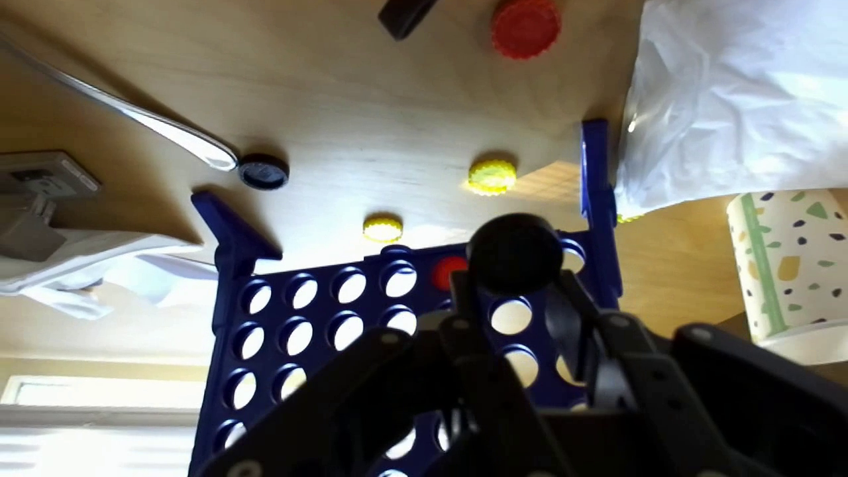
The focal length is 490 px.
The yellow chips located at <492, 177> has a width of 3cm.
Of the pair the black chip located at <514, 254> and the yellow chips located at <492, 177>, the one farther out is the yellow chips.
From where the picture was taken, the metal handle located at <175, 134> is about 28cm away.
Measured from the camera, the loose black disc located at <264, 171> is 31cm away.
